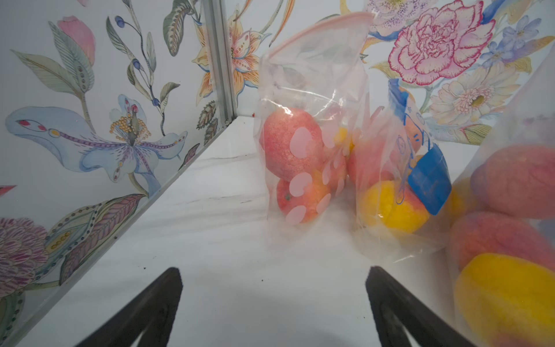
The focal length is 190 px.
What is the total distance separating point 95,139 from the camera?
26.0 cm

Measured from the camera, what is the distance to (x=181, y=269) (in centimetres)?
19.9

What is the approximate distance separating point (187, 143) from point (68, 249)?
242 mm

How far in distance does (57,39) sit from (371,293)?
0.36m

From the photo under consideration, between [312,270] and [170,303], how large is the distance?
146 mm

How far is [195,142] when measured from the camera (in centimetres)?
44.8

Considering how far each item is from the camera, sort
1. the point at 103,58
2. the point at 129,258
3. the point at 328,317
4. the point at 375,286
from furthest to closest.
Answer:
1. the point at 103,58
2. the point at 129,258
3. the point at 328,317
4. the point at 375,286

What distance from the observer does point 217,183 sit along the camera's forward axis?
30.1 centimetres

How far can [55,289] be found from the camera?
0.23m

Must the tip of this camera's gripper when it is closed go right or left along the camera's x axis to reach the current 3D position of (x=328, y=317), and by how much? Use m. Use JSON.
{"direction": "right", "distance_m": 0.046}

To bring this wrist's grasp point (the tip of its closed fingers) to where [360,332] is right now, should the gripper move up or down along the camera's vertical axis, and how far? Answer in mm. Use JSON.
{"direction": "down", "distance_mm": 75}

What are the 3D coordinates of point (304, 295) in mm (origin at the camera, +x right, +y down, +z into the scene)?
(27, 110, 181)

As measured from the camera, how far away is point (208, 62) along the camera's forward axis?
45.2 cm

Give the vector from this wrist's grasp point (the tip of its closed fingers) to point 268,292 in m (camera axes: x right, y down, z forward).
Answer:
(-0.006, 0.058, 0.087)

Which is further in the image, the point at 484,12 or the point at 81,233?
the point at 484,12

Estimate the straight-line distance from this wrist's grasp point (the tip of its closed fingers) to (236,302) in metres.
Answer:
0.11

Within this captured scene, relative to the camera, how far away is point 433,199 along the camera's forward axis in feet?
0.65

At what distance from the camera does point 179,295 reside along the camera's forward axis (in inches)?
3.78

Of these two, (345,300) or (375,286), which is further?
(345,300)

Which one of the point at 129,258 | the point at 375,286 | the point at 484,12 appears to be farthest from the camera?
the point at 484,12

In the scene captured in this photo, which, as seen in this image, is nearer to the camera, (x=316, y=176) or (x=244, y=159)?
(x=316, y=176)

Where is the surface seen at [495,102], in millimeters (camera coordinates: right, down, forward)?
(437, -124, 384)

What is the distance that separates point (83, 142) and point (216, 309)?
25.4cm

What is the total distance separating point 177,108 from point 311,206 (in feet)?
1.07

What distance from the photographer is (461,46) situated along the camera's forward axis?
0.35m

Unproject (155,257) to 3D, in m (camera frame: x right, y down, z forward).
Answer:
(-0.128, 0.089, 0.209)

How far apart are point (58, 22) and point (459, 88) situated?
2.069ft
